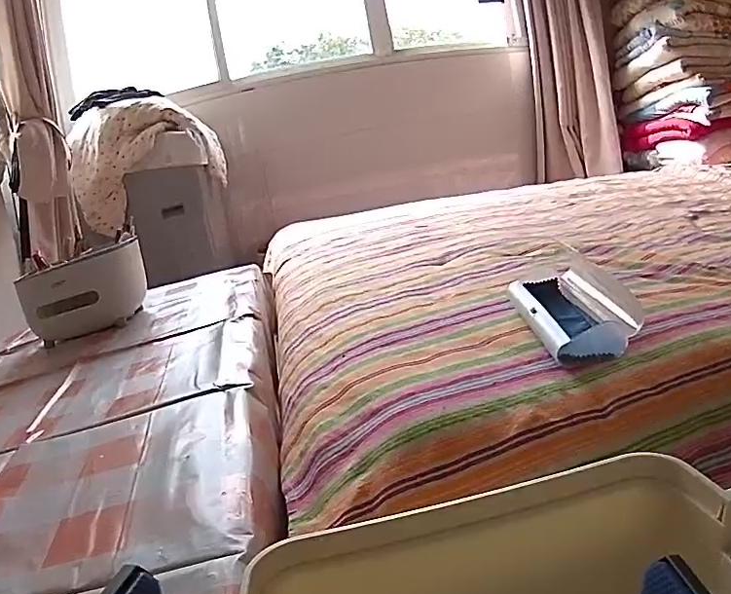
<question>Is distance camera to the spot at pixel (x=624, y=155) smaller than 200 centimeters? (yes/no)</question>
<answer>no</answer>
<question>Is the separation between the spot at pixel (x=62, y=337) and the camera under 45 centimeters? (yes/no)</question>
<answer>no</answer>
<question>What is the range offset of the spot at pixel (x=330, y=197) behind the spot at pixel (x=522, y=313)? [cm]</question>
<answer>237.4</answer>
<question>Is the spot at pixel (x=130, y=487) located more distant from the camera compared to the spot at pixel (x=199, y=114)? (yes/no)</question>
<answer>no</answer>
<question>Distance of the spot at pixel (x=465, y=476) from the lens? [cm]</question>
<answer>32.3</answer>
